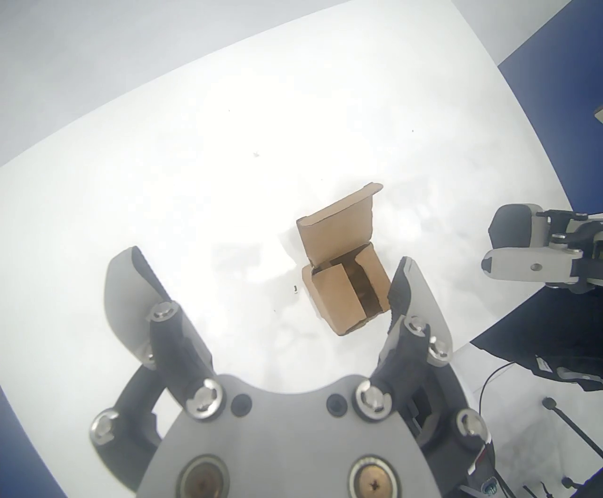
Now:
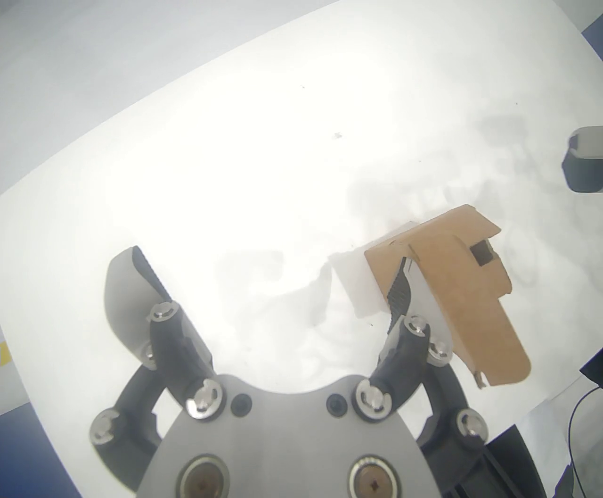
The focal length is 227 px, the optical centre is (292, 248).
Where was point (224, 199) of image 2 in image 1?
[158, 204]
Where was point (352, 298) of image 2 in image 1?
[259, 290]
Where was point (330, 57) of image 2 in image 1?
[254, 84]
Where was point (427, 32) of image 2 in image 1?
[342, 64]
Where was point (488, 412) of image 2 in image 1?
hidden
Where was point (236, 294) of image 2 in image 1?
[166, 284]
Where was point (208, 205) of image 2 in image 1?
[144, 209]
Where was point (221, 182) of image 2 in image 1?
[155, 190]
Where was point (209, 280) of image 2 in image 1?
hidden
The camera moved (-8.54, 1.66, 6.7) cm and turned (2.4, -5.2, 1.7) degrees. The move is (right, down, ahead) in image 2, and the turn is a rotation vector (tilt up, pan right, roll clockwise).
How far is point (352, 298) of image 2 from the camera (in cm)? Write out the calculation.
Same point in image 1: (259, 290)
Lens distortion: small
With the camera's turn undone = (259, 290) rotated by (-2.4, 5.2, -1.7) degrees = (281, 300)
Shift in x = 281 - 352 = -71 px
Pixels from centre = 281 - 292 = -11 px
Depth = (focal length * move right - pixels from centre * move ahead) / shift = (227 * (-8.54) - (-11) * 6.7) / (-71) = (-1938.58 - (-73.7)) / (-71) = -1864.88 / (-71) = 26.3 cm
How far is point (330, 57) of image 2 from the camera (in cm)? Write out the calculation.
Same point in image 1: (254, 84)
Lens distortion: too large to triangulate
Estimated depth ≈ 29.3 cm
